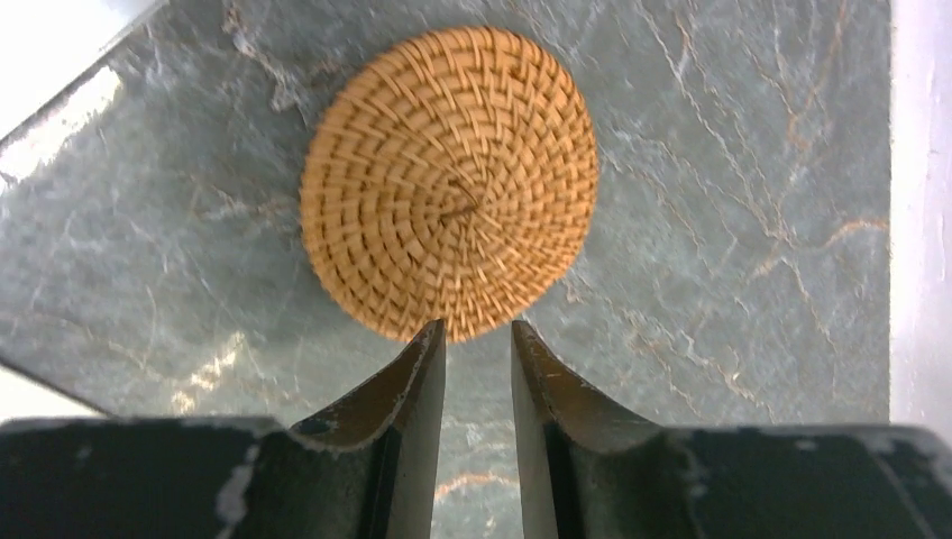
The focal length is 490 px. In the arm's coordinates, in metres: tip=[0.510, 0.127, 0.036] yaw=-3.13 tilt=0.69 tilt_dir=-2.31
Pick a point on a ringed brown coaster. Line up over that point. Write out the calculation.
Ringed brown coaster: pixel (450, 179)
Spot straight below the gripper: (457, 314)
Offset right in the picture ~ -0.001 m
Offset up in the picture ~ 0.045 m
Picture right, in the arm's axes = (cos(yaw), sin(yaw)) = (cos(-3.13), sin(-3.13)) = (-1.000, -0.012)
Picture up, in the arm's axes = (-sin(yaw), cos(yaw)) = (0.012, -1.000)
Move = offset right * picture right + offset up * picture up = -0.001 * (-1.000, -0.012) + 0.045 * (0.012, -1.000) = (0.002, -0.045) m
New position = tip + move = (0.510, 0.127) + (0.002, -0.045) = (0.512, 0.082) m
Length of the move = sqrt(0.002**2 + (-0.045)**2) = 0.045 m
Lined up already (within 0.02 m)? 0.045 >= 0.02, so no
